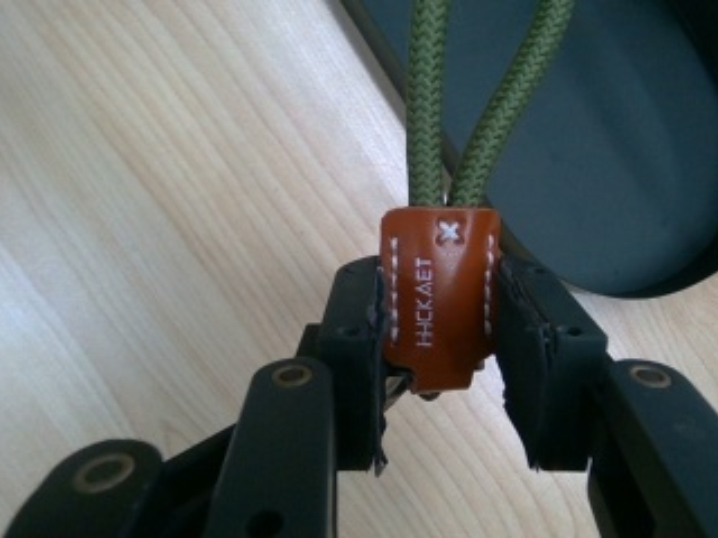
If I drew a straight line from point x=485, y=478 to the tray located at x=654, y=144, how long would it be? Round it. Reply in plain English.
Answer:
The distance separating point x=485, y=478 and the tray located at x=654, y=144 is roughly 0.19 m.
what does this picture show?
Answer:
a black gripper holding a brown leather tag on a green braided cord above a light wood-look surface, with a dark tray-like object nearby.
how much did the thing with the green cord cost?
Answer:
i can't tell its price from the photo.
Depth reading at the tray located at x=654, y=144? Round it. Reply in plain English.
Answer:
The distance from the camera to the tray located at x=654, y=144 is 0.24 m.
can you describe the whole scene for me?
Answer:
a black two-fingered gripper is holding a brown leather piece with white stitching, and a braided green cord runs up from it. behind it is a pale wood-grain surface. a dark, round-cornered tray-like object sits at the top right.
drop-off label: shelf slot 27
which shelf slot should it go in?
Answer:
shelf slot 27
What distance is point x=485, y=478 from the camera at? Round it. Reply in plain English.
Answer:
Point x=485, y=478 sits 0.24 m from the camera.
